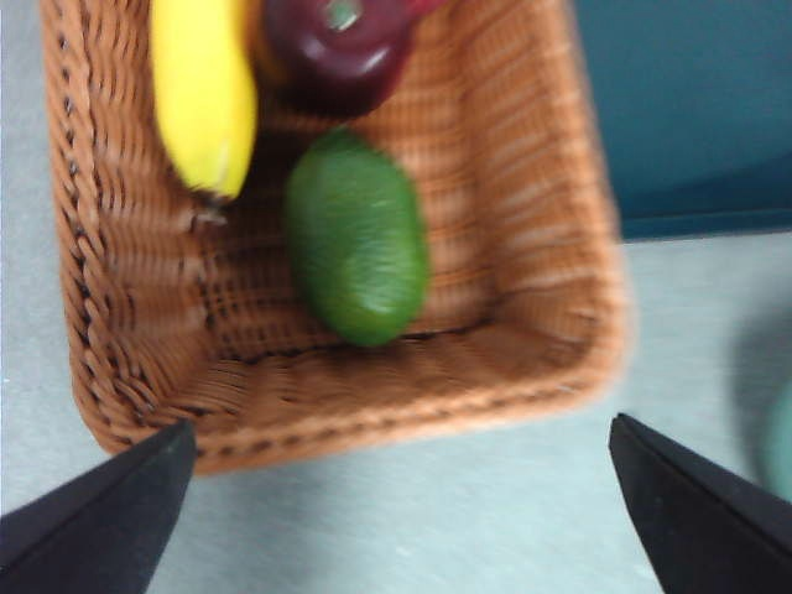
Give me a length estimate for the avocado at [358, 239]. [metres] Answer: 0.09
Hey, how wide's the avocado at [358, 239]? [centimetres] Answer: 5
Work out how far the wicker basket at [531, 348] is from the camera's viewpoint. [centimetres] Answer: 23
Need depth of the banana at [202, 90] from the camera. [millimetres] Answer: 209
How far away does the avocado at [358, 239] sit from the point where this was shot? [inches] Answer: 8
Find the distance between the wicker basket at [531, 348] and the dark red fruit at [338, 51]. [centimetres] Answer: 14
